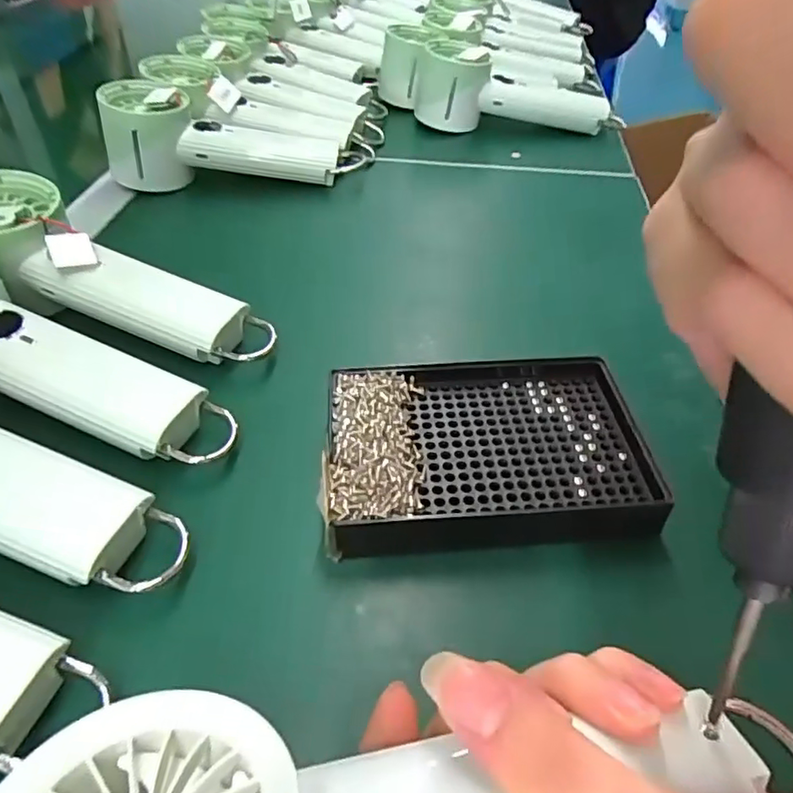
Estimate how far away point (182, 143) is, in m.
0.43
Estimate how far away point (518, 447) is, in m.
0.25
